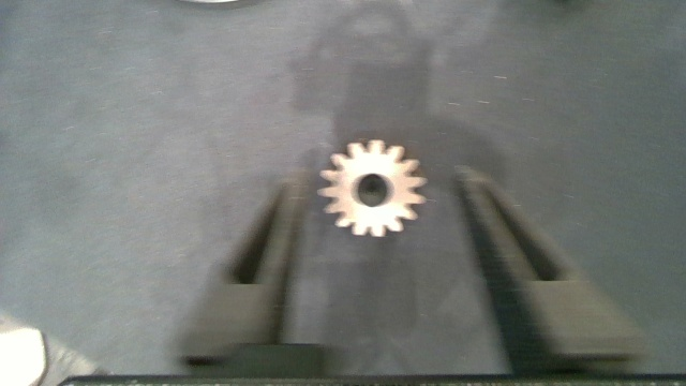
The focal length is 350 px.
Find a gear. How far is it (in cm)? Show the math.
Position in the image: (370, 191)
Endpoints: (370, 229), (375, 140)
Apparent size = √((375 - 370)² + (229 - 140)²) = 89 px
Physical size ≈ 4.0 cm
Distance from the camera = focal length · physical size / apparent size = 350 · 4.0 / 89 = 15.7 cm
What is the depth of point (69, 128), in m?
0.17
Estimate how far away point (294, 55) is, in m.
0.15
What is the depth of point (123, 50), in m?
0.15
